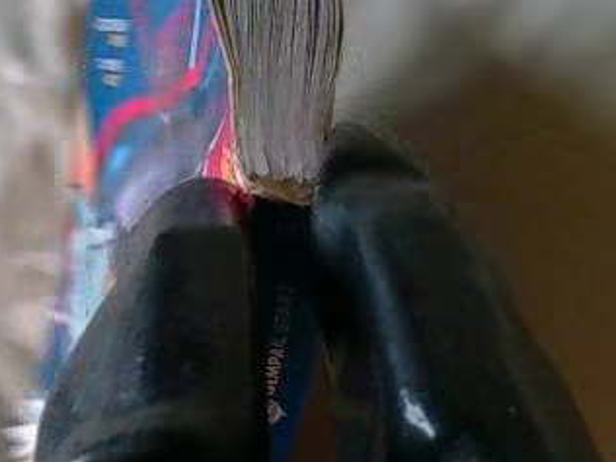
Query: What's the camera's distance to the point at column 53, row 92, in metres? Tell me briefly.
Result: 0.283 m.
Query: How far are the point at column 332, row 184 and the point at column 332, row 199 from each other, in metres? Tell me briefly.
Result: Roughly 0.003 m in a straight line.
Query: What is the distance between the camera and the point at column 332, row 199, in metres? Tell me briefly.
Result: Approximately 0.076 m.
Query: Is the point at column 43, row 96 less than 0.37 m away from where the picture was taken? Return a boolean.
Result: true
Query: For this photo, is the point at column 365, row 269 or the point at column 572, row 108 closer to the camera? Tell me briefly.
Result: The point at column 365, row 269 is in front.
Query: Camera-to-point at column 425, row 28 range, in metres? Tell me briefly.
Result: It's roughly 0.212 m from the lens.
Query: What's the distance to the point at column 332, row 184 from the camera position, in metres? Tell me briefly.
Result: Looks like 0.079 m.
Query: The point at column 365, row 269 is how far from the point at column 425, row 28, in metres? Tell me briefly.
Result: It's about 0.158 m.
